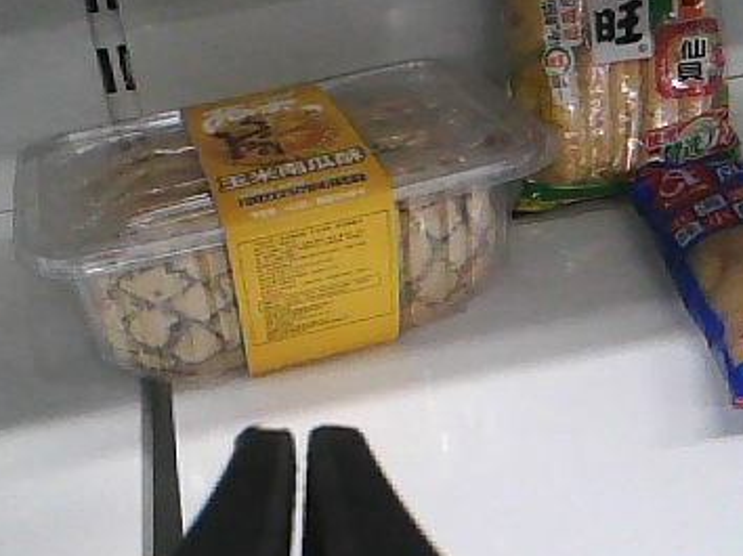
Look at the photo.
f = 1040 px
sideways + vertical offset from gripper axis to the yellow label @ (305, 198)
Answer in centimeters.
Shift 0.3cm to the right and 7.8cm down.
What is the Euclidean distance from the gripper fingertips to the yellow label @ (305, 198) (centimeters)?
That's about 34.9cm.
